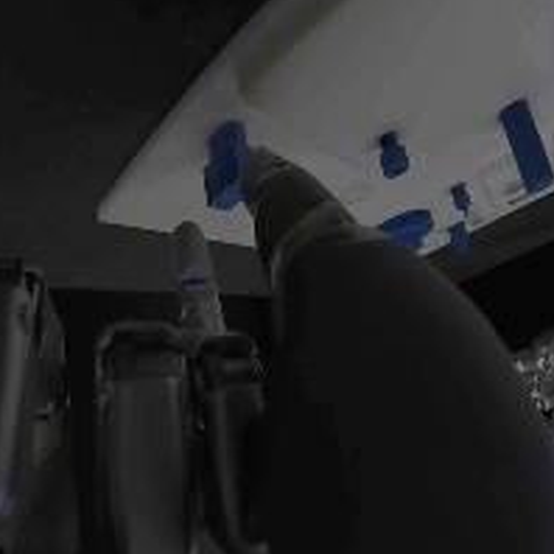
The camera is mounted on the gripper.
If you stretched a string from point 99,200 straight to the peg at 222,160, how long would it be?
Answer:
It's about 8.2 centimetres.
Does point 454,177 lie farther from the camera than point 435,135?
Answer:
yep
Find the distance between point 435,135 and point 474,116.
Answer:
roughly 2.2 centimetres
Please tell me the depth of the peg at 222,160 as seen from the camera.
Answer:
I'd say 15.3 centimetres.
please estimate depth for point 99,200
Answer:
19.0 centimetres from the camera.
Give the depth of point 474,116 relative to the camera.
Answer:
Its depth is about 16.7 centimetres.
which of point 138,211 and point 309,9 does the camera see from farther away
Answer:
Point 138,211 is further away.
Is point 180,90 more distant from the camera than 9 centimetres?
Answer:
yep
